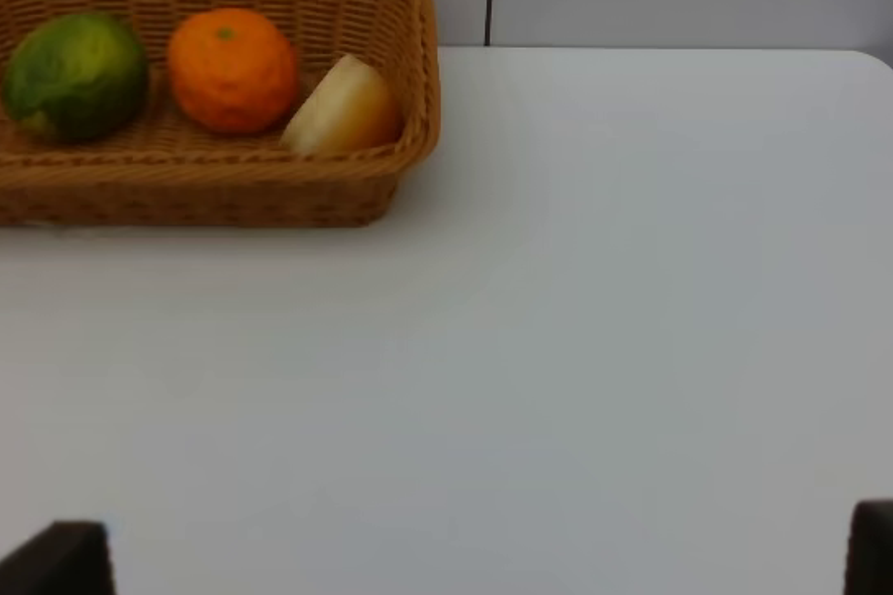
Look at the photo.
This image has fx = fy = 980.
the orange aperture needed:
7.0 centimetres
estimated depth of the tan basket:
47.5 centimetres
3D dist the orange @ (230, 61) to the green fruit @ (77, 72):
7.9 centimetres
